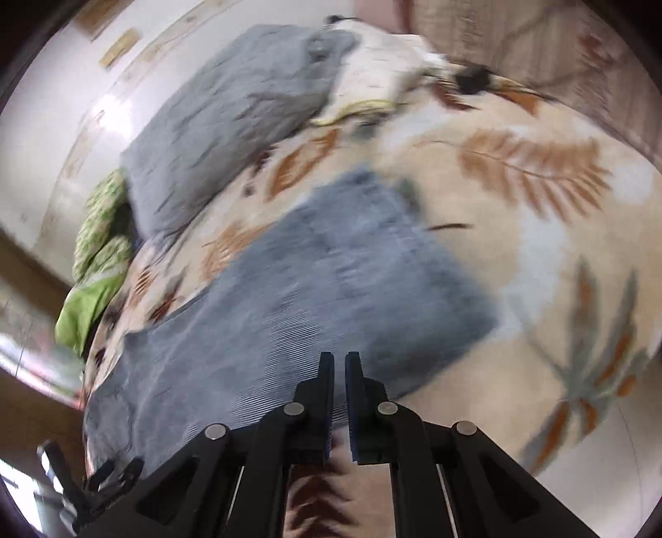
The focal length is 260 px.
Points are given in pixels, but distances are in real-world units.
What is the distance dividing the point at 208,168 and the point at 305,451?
526 millimetres

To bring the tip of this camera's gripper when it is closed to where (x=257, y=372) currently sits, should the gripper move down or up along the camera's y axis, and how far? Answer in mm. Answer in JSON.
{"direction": "down", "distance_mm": 21}

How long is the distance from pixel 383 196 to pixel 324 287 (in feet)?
0.275

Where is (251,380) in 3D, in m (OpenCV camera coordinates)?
(-0.061, 0.065, 0.170)

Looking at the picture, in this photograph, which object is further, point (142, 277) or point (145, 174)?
point (142, 277)

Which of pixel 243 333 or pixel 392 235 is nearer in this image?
pixel 392 235

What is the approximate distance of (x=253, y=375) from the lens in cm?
17.2

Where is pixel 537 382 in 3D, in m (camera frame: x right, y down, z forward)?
(0.107, 0.048, 0.097)

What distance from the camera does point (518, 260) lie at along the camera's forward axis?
0.129 metres

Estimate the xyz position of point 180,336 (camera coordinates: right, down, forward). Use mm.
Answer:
(-175, 50, 245)

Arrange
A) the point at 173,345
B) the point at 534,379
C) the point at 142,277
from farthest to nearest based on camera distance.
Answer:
the point at 142,277
the point at 173,345
the point at 534,379

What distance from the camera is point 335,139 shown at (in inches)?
13.70

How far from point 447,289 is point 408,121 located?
0.855ft

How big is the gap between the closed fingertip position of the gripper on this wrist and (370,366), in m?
0.021

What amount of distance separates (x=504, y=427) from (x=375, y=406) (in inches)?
3.28

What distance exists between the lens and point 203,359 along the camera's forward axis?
206 millimetres

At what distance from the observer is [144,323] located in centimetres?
37.7

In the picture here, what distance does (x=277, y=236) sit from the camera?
0.690 ft

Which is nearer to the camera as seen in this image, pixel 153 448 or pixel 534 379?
pixel 534 379

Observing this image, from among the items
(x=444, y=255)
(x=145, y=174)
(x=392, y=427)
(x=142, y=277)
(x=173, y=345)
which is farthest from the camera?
(x=142, y=277)

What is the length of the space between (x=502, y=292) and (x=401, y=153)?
0.178m

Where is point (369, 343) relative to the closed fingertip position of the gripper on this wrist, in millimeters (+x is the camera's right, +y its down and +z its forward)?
(18, -7, 14)

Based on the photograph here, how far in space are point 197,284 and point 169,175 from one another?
0.305 m

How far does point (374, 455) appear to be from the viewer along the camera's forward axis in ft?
0.204

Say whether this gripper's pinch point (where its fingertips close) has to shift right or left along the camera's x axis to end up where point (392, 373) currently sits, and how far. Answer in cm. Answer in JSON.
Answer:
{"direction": "right", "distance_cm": 3.0}

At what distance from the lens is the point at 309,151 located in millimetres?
368

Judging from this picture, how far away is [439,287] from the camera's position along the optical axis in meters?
0.135
